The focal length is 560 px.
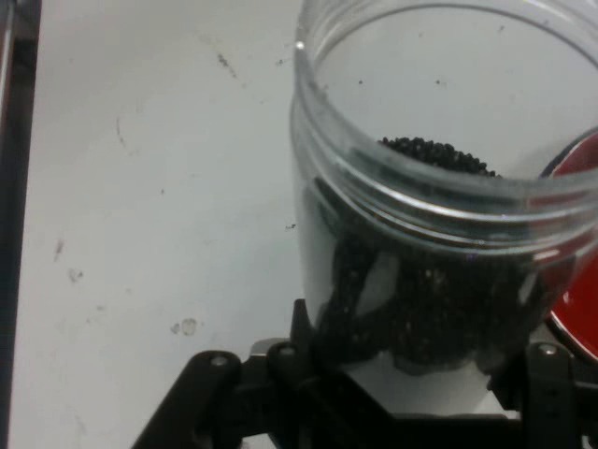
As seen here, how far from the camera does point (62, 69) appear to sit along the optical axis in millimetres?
602

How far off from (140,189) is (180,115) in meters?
0.08

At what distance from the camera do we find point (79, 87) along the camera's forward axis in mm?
579

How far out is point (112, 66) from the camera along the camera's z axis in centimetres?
57.4

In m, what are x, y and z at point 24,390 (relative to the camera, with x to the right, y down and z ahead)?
(-0.209, 0.127, 0.434)

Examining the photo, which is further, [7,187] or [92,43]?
[7,187]

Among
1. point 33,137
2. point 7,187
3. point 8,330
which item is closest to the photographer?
point 8,330

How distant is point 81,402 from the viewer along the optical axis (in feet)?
1.35

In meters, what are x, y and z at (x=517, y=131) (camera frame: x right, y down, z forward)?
(0.140, -0.060, 0.366)

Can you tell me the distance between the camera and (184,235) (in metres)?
0.45

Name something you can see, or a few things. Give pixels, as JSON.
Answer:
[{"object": "jar", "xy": [439, 214]}]

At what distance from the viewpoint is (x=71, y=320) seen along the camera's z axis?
0.45 m

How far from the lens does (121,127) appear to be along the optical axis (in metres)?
0.53

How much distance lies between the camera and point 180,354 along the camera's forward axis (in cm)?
39.9

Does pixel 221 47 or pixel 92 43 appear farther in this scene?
pixel 92 43

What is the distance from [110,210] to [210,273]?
0.412 ft

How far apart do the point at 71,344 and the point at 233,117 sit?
224 millimetres

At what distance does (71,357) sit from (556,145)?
0.38 metres
